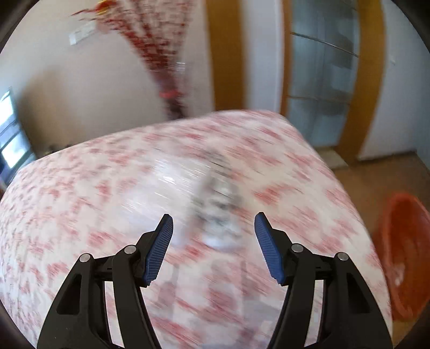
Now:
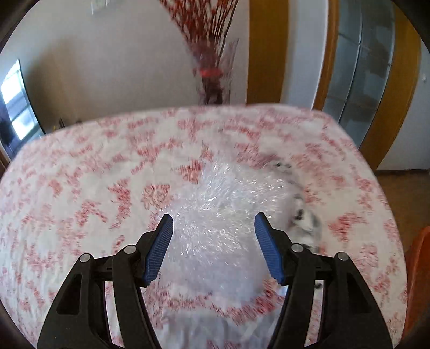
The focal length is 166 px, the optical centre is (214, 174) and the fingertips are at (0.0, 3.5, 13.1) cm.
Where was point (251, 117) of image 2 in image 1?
[201, 125]
